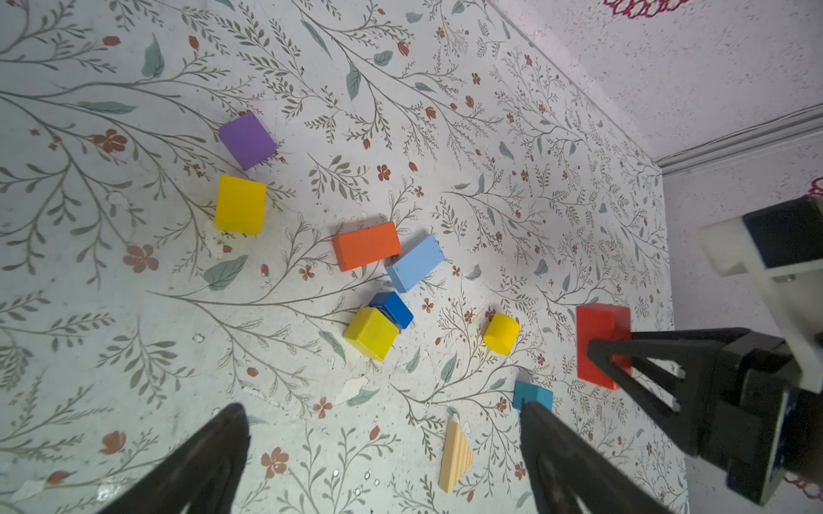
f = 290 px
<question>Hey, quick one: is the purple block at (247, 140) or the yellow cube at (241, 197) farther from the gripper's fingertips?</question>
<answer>the purple block</answer>
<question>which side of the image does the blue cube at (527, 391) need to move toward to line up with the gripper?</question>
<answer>left</answer>
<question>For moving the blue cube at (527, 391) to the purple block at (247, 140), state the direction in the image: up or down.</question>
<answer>up</answer>
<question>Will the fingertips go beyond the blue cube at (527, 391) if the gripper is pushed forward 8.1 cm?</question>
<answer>no</answer>
